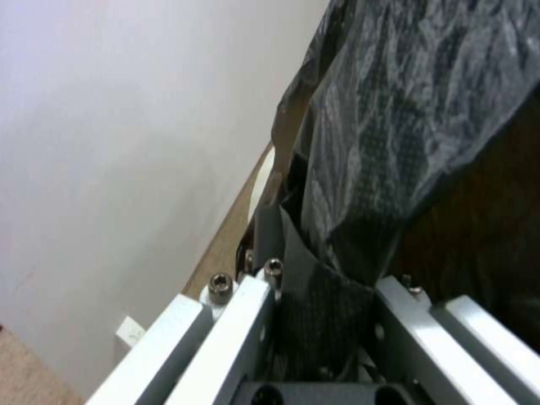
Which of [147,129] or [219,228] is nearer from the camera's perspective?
[147,129]

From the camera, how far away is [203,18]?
415mm

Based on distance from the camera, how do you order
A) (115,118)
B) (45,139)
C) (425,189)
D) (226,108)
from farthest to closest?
1. (226,108)
2. (115,118)
3. (45,139)
4. (425,189)

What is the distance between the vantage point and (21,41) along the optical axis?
222mm

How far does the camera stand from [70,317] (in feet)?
1.000

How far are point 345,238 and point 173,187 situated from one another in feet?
1.269

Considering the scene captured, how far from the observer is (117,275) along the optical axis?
354 mm

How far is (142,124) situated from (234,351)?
0.335 meters

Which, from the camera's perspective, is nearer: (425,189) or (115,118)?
(425,189)

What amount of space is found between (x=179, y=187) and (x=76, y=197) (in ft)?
0.530

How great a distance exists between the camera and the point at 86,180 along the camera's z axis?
29.2 centimetres

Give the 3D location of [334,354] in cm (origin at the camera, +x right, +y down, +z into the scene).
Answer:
(2.0, 3.5, 8.5)

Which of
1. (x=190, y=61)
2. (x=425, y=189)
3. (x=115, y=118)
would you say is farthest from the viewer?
(x=190, y=61)

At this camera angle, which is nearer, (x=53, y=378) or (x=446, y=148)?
(x=446, y=148)

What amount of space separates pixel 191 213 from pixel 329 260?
424 millimetres

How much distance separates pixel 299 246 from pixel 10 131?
269mm

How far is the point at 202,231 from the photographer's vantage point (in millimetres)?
518

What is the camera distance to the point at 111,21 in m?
0.286

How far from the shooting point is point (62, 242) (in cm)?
28.1

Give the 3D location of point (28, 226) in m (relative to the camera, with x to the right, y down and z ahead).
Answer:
(-0.222, 0.017, 0.250)

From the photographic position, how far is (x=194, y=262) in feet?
1.684

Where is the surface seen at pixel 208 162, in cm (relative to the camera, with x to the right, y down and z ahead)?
(-10.9, -5.4, 49.5)

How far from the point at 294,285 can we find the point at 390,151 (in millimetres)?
42
